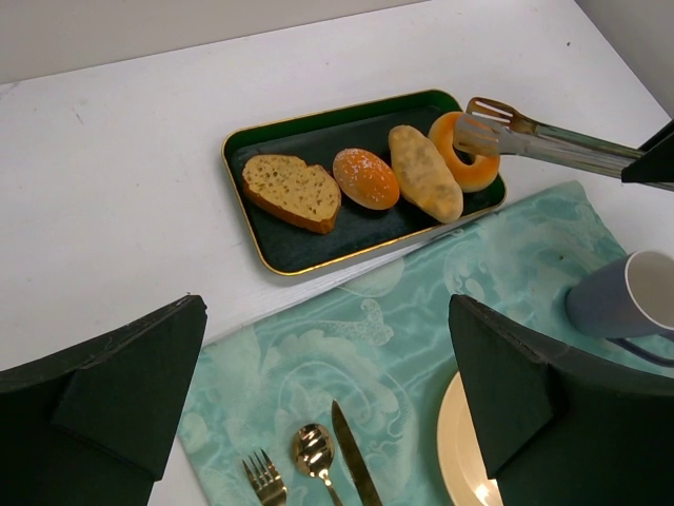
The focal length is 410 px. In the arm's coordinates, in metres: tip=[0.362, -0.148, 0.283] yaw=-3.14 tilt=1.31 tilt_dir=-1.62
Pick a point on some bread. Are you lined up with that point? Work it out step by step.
Bread: pixel (293, 190)
Going straight down, the gripper lands at: (283, 387)
Offset right in the picture ≈ -0.001 m
Offset up in the picture ≈ 0.198 m
Picture right, in the arm's axes = (cos(yaw), sin(yaw)) = (cos(-3.14), sin(-3.14)) = (-1.000, -0.002)
Picture up, in the arm's axes = (-sin(yaw), cos(yaw)) = (0.002, -1.000)
Move = offset right * picture right + offset up * picture up = -0.001 * (-1.000, -0.002) + 0.198 * (0.002, -1.000) = (0.001, -0.198) m
New position = tip + move = (0.362, -0.148) + (0.001, -0.198) = (0.363, -0.346) m
Length of the move = sqrt(0.001^2 + (-0.198)^2) = 0.198 m
Lined up (within 0.02 m)? 0.198 >= 0.02, so no
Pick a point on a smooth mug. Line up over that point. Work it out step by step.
Smooth mug: pixel (623, 300)
Going straight down, the gripper lands at: (283, 387)
Offset right in the picture ≈ 0.318 m
Offset up in the picture ≈ 0.073 m
Picture right, in the arm's axes = (cos(yaw), sin(yaw)) = (cos(-3.14), sin(-3.14)) = (-1.000, -0.002)
Picture up, in the arm's axes = (-sin(yaw), cos(yaw)) = (0.002, -1.000)
Move = offset right * picture right + offset up * picture up = 0.318 * (-1.000, -0.002) + 0.073 * (0.002, -1.000) = (-0.318, -0.074) m
New position = tip + move = (0.362, -0.148) + (-0.318, -0.074) = (0.044, -0.222) m
Length of the move = sqrt((-0.318)^2 + (-0.074)^2) = 0.326 m
Already lined up (within 0.02 m)? 0.326 >= 0.02, so no
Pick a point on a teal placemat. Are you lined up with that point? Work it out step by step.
Teal placemat: pixel (369, 345)
Going straight down, the gripper lands at: (283, 387)
Offset right in the picture ≈ 0.085 m
Offset up in the picture ≈ 0.042 m
Picture right, in the arm's axes = (cos(yaw), sin(yaw)) = (cos(-3.14), sin(-3.14)) = (-1.000, -0.002)
Picture up, in the arm's axes = (-sin(yaw), cos(yaw)) = (0.002, -1.000)
Move = offset right * picture right + offset up * picture up = 0.085 * (-1.000, -0.002) + 0.042 * (0.002, -1.000) = (-0.085, -0.042) m
New position = tip + move = (0.362, -0.148) + (-0.085, -0.042) = (0.277, -0.190) m
Length of the move = sqrt((-0.085)^2 + (-0.042)^2) = 0.095 m
Lined up (within 0.02 m)? 0.095 >= 0.02, so no
